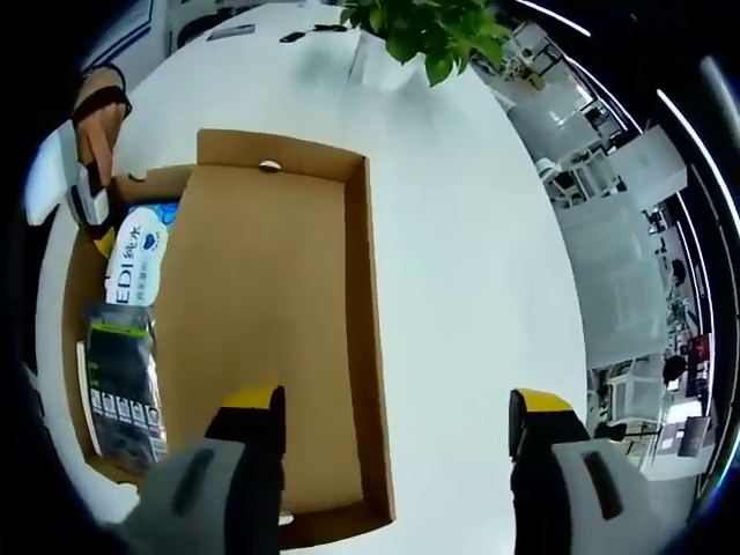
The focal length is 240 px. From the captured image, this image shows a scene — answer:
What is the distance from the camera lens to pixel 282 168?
0.187 m

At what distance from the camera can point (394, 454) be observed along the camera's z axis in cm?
23.2

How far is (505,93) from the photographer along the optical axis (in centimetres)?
106.4

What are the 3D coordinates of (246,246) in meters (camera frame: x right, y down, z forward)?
(-0.105, -0.026, 0.161)

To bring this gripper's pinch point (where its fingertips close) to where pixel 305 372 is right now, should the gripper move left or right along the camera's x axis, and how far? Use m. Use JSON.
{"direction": "left", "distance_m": 0.069}

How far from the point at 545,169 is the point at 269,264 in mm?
1210

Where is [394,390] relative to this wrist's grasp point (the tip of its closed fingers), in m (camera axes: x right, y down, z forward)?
(-0.002, 0.067, 0.129)

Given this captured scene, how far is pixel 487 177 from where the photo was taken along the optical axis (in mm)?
444

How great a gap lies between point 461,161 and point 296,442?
50.2cm

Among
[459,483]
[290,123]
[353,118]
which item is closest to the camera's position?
[459,483]

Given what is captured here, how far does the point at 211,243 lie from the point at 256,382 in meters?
0.106

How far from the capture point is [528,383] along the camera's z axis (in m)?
0.338

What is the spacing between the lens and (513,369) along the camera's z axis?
0.331m

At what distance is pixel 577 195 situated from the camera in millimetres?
1952

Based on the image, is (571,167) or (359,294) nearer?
(359,294)

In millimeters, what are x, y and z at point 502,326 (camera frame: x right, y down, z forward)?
(178, 69, 343)

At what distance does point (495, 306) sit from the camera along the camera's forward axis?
0.348 meters

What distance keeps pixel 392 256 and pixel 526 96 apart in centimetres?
165.3

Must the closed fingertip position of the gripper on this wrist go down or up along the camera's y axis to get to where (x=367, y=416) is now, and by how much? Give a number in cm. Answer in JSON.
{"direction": "down", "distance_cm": 4.0}

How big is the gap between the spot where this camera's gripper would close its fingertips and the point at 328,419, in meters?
0.078

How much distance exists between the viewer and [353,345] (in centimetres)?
17.5

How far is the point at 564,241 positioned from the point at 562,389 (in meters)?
0.401

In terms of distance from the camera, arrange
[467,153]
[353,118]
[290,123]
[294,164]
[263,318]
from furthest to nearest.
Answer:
[467,153] > [353,118] > [290,123] > [294,164] > [263,318]

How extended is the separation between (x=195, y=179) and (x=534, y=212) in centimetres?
62.1

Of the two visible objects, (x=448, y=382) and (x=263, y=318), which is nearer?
(x=263, y=318)

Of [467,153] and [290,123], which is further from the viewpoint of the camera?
[467,153]

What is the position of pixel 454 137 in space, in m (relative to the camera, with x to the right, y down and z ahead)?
(0.148, -0.314, 0.450)
